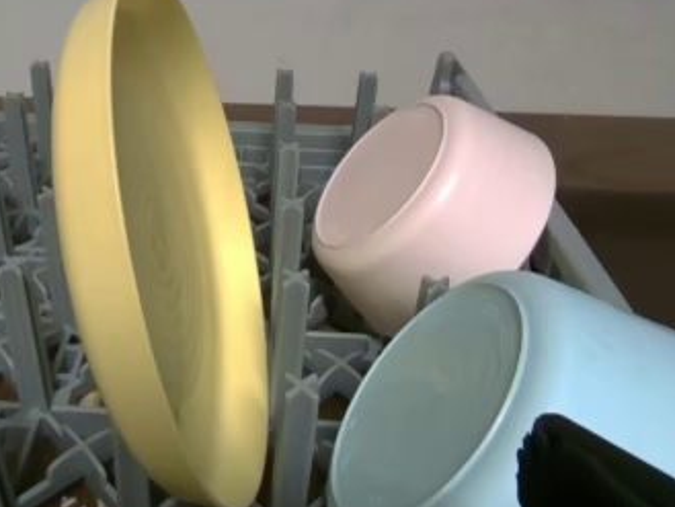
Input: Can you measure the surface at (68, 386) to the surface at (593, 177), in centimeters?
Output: 42.3cm
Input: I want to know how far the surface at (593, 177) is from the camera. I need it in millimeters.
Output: 545mm
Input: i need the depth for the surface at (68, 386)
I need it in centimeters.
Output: 28.2cm
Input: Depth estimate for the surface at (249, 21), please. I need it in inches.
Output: 22.1in
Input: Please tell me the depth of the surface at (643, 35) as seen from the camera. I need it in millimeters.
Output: 609mm
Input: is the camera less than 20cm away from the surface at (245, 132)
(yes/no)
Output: No
